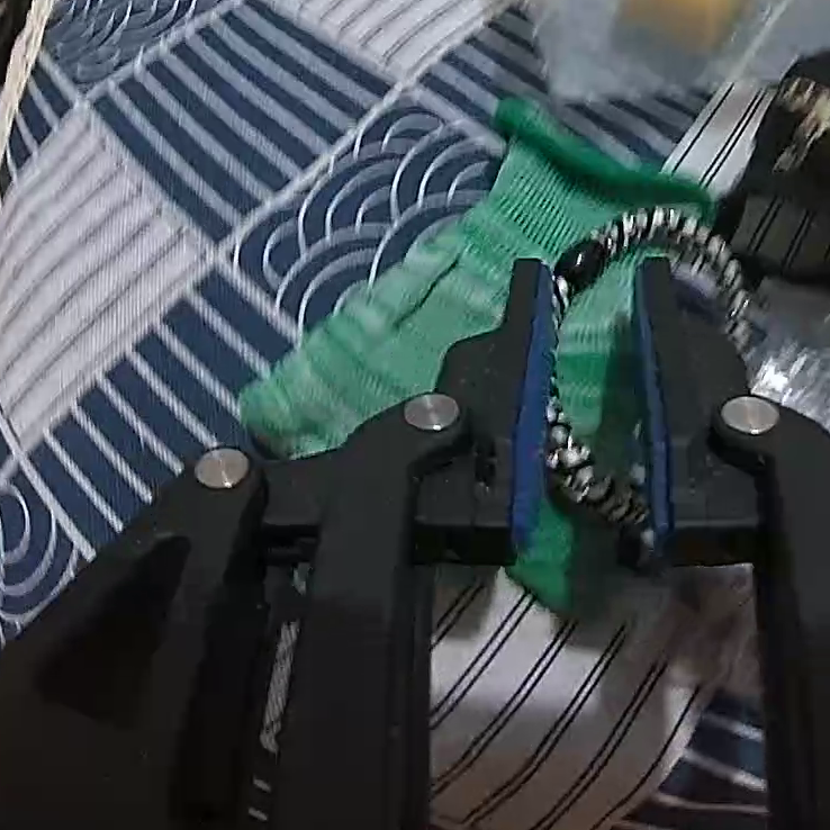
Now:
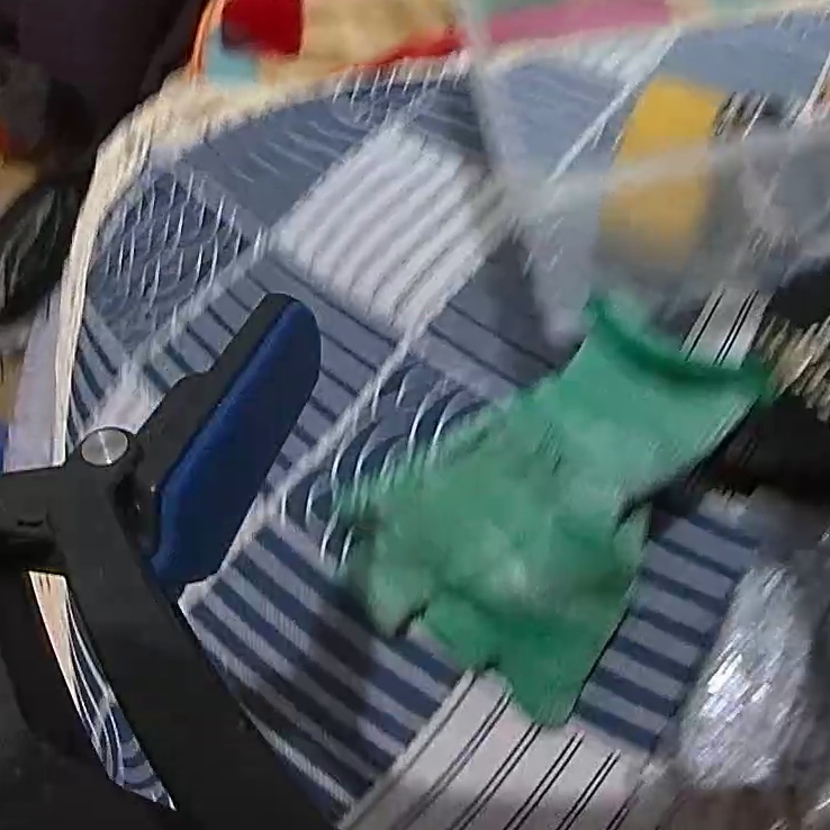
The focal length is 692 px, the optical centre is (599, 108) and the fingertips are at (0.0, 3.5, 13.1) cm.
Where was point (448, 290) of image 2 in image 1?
[444, 47]
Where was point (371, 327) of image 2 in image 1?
[357, 76]
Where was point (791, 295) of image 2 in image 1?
[812, 64]
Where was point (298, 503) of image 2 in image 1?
[254, 250]
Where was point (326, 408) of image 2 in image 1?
[304, 149]
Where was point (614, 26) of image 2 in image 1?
out of view
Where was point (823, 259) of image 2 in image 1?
out of view
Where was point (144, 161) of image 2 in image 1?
out of view
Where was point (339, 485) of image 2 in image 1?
[304, 232]
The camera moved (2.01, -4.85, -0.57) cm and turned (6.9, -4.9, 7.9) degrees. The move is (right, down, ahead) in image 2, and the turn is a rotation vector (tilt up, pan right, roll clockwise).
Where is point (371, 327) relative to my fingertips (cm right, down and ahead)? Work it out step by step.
In image 1: (357, 76)
Lens distortion: too large to triangulate
Estimated depth: about 20.7 cm
Right of the camera: about -7.4 cm
Down from the camera: about 7.1 cm
Offset = (right, down, depth) - fingertips = (-7.4, 7.1, 20.7) - (0.0, 3.5, 13.1) = (-7.4, 3.6, 7.6) cm
Between the fingers? no
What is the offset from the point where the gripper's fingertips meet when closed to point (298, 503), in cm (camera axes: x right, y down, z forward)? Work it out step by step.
In image 1: (254, 250)
Lens distortion: too large to triangulate
Estimated depth: about 15.9 cm
Right of the camera: about -8.5 cm
Down from the camera: about 11.2 cm
Offset = (right, down, depth) - fingertips = (-8.5, 11.2, 15.9) - (0.0, 3.5, 13.1) = (-8.5, 7.7, 2.8) cm
Between the fingers? no
